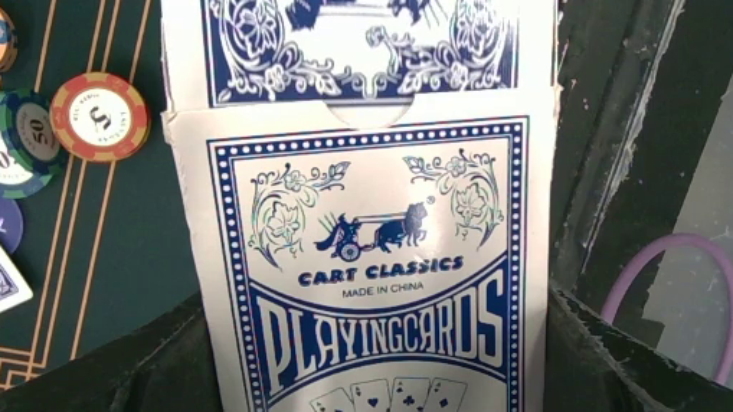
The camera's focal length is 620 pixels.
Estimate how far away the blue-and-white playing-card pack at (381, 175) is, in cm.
10.4
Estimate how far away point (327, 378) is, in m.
0.115
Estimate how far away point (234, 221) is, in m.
0.104
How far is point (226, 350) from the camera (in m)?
0.111
